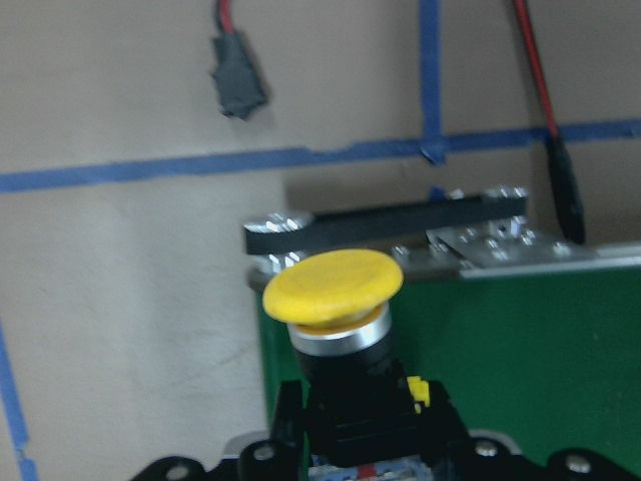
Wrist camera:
Prompt: At what distance from the camera does the spot at pixel (x=511, y=83) appear? No need to be exact. Tell me briefly.
Response: The camera is 9 in from the spot at pixel (x=511, y=83).

Prompt: Give me the depth of the spot at pixel (x=623, y=295). No need to be exact. Tell me briefly.
Response: Approximately 7 in.

Prompt: In this picture, how far from the camera is the spot at pixel (x=148, y=238)? No need to be exact. Tell me briefly.
Response: Depth: 10 in.

